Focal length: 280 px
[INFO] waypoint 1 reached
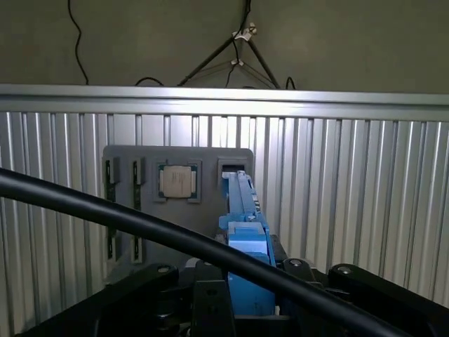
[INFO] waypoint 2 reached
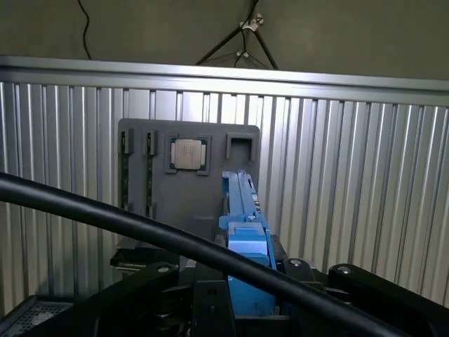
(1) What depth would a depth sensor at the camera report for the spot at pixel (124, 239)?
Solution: 418 mm
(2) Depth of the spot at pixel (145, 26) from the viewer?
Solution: 1209 mm
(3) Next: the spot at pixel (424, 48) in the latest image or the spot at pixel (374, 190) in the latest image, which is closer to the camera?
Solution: The spot at pixel (374, 190) in the latest image
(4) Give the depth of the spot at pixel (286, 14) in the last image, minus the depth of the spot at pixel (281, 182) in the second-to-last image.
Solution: 834 mm
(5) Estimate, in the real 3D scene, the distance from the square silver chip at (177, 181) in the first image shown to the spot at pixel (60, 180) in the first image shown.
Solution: 173 mm
